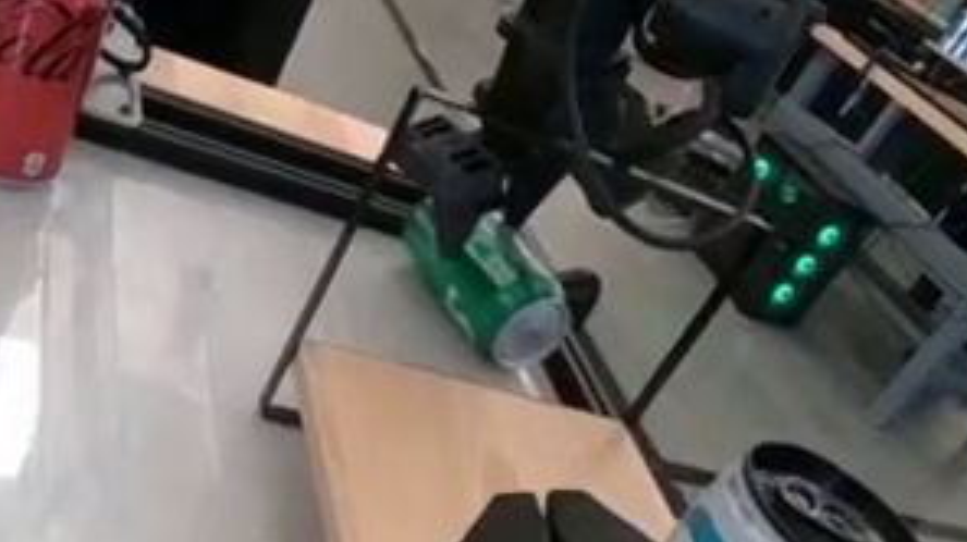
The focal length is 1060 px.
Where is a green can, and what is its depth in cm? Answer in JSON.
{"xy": [488, 282], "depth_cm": 65.7}
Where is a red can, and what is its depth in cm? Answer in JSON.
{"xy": [37, 1], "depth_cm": 52.5}
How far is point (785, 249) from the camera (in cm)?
358.7
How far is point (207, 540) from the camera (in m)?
0.45
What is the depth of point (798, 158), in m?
3.65
